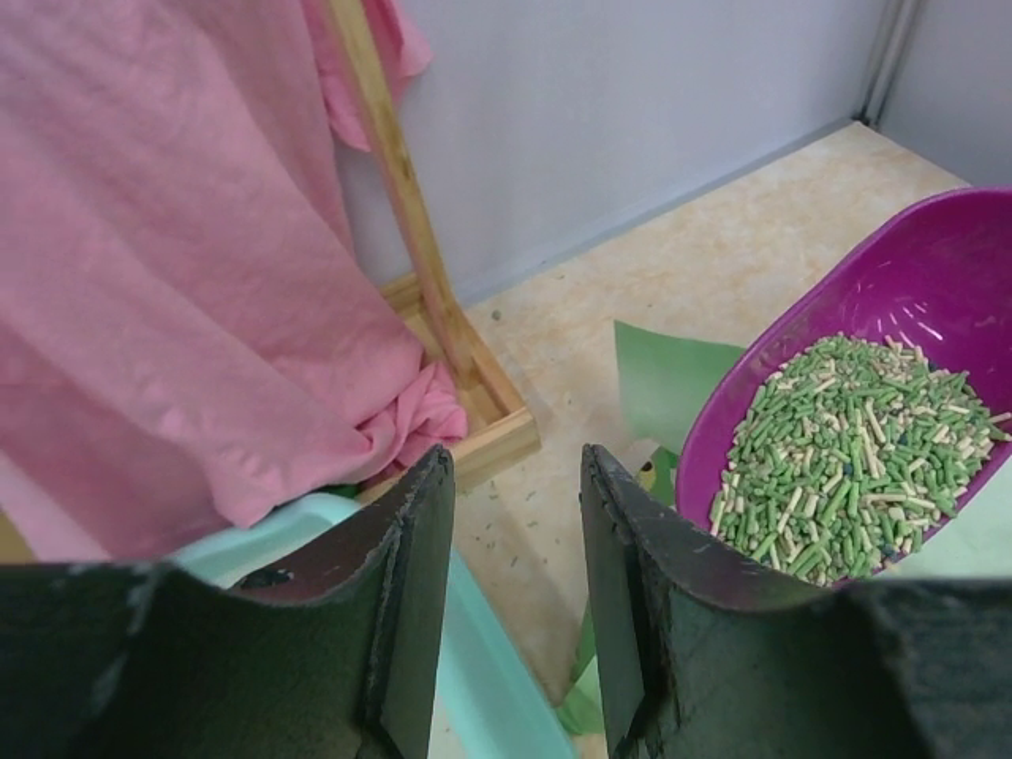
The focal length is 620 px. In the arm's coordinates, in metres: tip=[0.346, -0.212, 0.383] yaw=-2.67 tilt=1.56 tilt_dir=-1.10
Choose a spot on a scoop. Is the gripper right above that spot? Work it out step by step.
Scoop: at (925, 283)
Where the gripper would land: (600, 737)
Offset right in the picture ~ 0.107 m
Offset up in the picture ~ 0.040 m
Picture right, in the arm's axes = (cos(yaw), sin(yaw)) = (cos(-2.67), sin(-2.67)) = (-0.891, -0.454)
Picture up, in the arm's axes = (-sin(yaw), cos(yaw)) = (0.454, -0.891)
Move = offset right * picture right + offset up * picture up = 0.107 * (-0.891, -0.454) + 0.040 * (0.454, -0.891) = (-0.077, -0.084) m
New position = tip + move = (0.346, -0.212) + (-0.077, -0.084) = (0.269, -0.296) m
Length of the move = sqrt((-0.077)**2 + (-0.084)**2) = 0.114 m
Lined up (within 0.02 m)? 0.114 >= 0.02, so no
